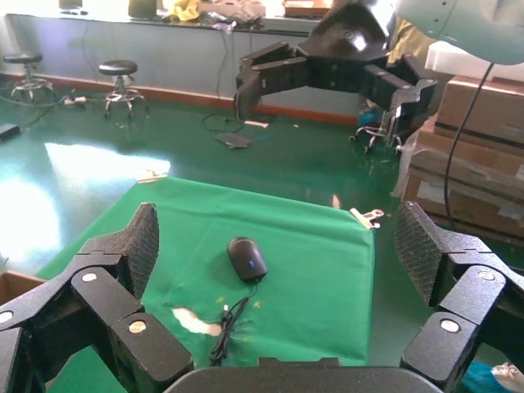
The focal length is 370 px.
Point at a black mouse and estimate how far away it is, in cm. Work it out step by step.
Position in the image: (246, 258)
Edge pixels: (236, 238), (257, 281)
Apparent size = sqrt((257 - 236)**2 + (281 - 238)**2) = 48 px
Actual size ~ 9.1 cm
Distance = focal length * actual size / apparent size = 370 * 9.1 / 48 = 70.1 cm
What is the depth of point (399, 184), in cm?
219.3
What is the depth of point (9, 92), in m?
3.70
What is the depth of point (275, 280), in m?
0.68
